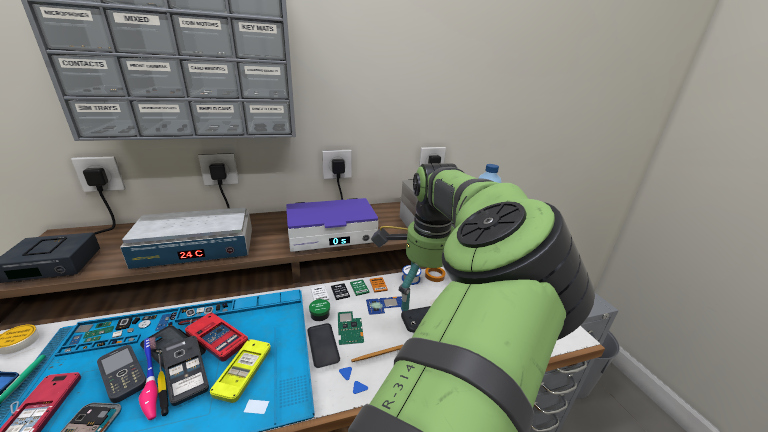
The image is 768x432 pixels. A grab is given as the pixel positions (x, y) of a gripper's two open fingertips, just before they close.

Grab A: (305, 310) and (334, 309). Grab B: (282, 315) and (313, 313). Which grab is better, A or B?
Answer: A

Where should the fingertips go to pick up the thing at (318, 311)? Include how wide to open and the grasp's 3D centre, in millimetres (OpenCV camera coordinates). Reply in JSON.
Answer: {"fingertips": [[305, 314], [334, 311]], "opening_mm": 61, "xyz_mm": [-136, 205, 674]}

